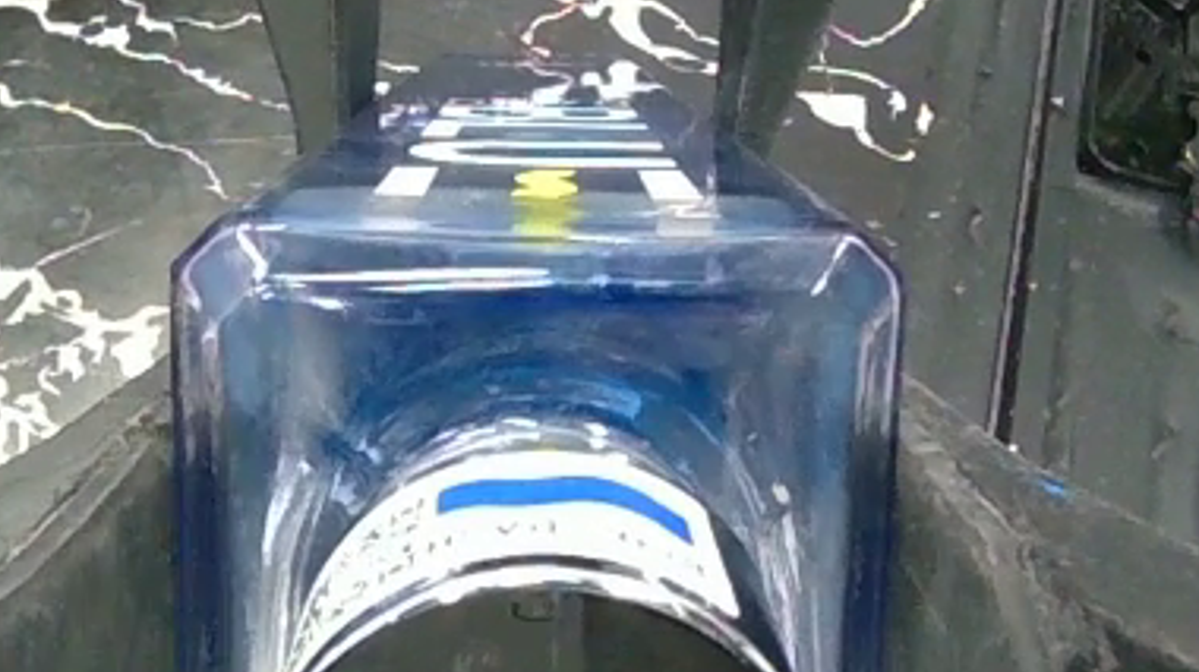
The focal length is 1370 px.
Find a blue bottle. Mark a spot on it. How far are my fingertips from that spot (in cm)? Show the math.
Where the fingertips would meet: at (537, 371), depth ≈ 14.9 cm
Blue bottle: at (541, 323), depth ≈ 11.3 cm
Forward = object depth - fingertip depth = 11.3 - 14.9 = -3.6 cm
Right of the fingertips ≈ 0.1 cm
Down from the fingertips ≈ -0.8 cm
Total distance = √(forward² + right² + down²) = √((-3.6)² + 0.1² + (-0.8)²) = 3.7 cm
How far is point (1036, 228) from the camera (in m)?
0.415
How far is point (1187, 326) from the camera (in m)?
0.400
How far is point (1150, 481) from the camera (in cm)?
37.3
